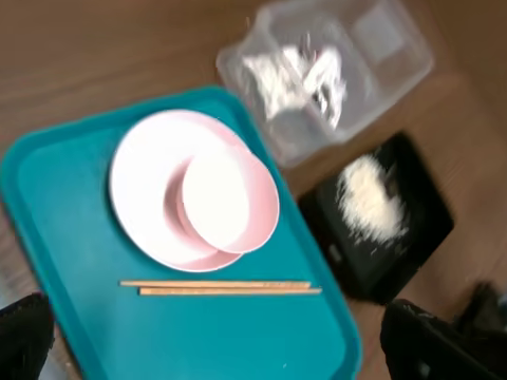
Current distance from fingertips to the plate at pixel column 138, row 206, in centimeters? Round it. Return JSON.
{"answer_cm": 28}

